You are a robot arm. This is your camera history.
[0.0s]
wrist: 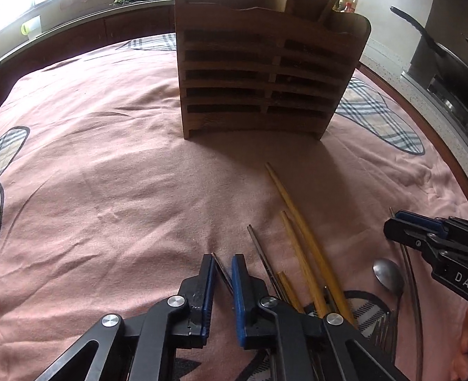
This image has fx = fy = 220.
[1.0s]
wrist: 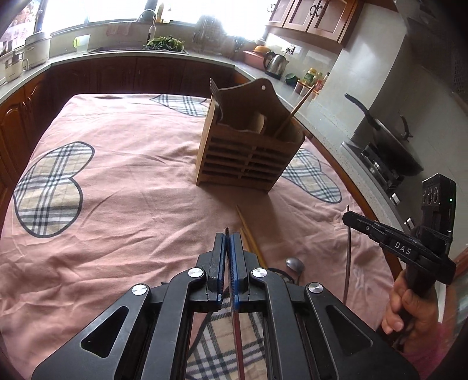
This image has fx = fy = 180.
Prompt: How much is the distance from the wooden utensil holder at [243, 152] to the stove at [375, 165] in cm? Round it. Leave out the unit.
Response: 68

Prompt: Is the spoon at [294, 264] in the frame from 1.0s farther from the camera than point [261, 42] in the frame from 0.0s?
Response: Yep.

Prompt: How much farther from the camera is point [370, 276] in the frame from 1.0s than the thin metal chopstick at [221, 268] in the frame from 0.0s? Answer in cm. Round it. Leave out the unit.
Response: 17

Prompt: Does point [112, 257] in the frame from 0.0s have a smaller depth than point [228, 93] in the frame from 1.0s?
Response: Yep.

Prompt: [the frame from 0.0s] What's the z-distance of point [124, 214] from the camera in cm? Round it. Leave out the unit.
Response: 13

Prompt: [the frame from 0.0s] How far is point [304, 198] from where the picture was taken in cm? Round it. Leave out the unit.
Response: 16

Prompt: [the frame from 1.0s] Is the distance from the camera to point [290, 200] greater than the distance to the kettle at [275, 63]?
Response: Nope.

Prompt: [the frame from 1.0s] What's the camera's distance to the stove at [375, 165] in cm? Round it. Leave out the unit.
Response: 60

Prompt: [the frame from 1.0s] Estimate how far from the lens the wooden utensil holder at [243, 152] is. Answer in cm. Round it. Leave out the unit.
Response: 27

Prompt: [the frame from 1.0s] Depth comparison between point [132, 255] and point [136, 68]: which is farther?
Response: point [136, 68]

